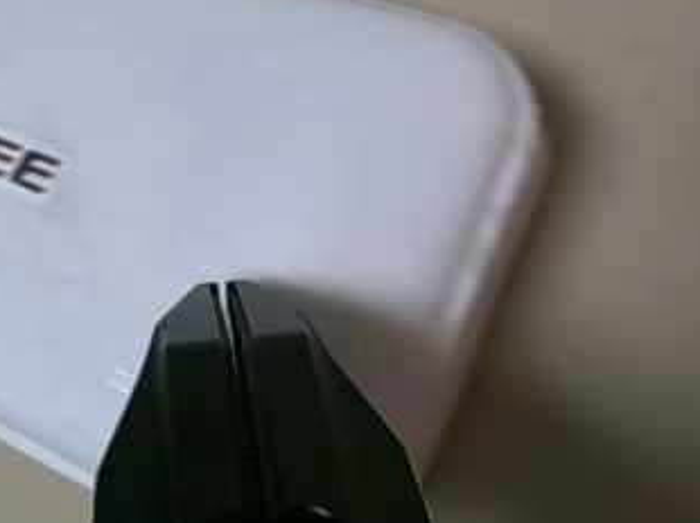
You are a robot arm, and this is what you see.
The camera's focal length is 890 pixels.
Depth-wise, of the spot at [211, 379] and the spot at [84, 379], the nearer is the spot at [211, 379].
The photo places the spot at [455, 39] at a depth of 158 mm.
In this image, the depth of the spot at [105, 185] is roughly 164 mm.
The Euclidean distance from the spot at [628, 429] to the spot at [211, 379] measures 81 mm.
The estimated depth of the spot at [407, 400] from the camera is 141 mm.
